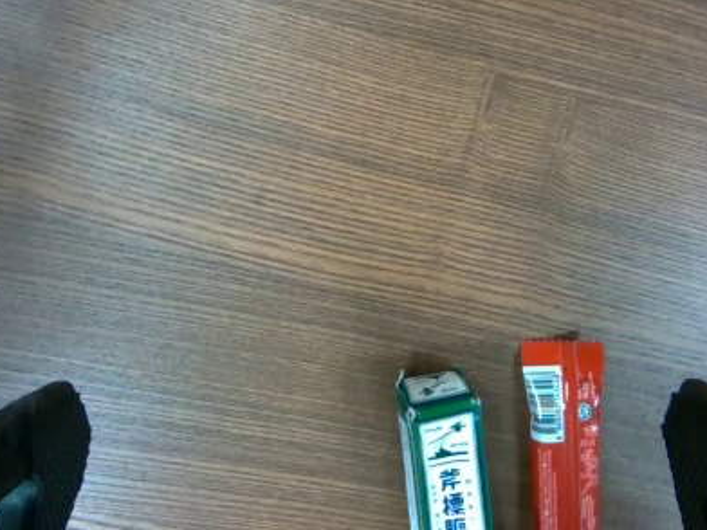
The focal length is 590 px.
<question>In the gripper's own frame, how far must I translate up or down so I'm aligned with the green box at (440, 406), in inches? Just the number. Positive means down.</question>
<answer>3.7</answer>
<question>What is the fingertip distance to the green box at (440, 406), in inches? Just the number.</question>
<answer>5.4</answer>
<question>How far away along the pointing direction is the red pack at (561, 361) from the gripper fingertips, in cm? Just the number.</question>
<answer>12.3</answer>
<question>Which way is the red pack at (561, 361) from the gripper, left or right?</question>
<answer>right</answer>
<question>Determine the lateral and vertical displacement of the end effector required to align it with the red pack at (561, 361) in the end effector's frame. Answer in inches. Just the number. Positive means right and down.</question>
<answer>3.0, 3.7</answer>
